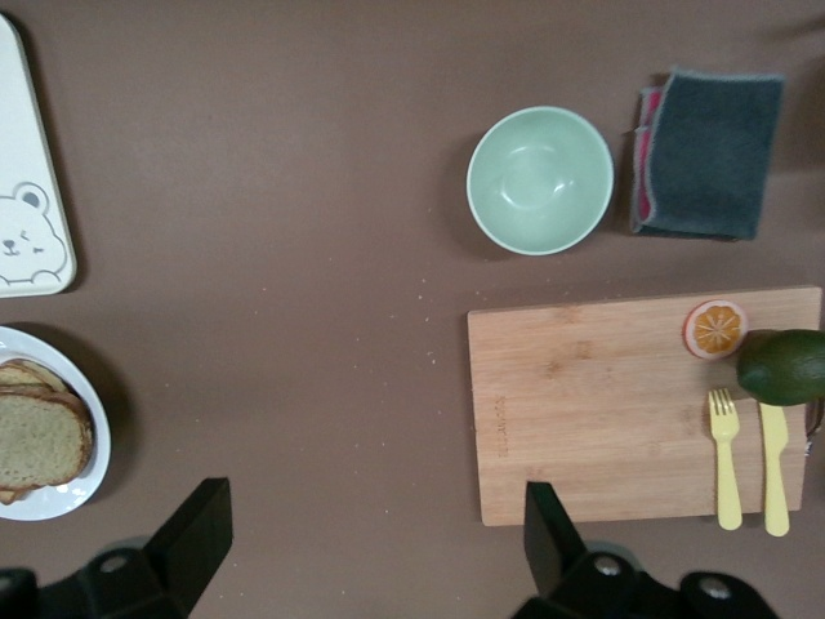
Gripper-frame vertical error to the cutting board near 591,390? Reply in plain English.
In the gripper's frame, the vertical correction needed to align with the cutting board near 591,390 is 5.6 cm down.
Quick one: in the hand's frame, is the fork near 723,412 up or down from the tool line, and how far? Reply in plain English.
The up/down move of the end effector in its own frame that lines it up with the fork near 723,412 is 7.4 cm down.
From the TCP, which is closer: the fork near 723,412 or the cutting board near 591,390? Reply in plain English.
For the fork near 723,412 versus the cutting board near 591,390, the item nearer the tool tip is the cutting board.
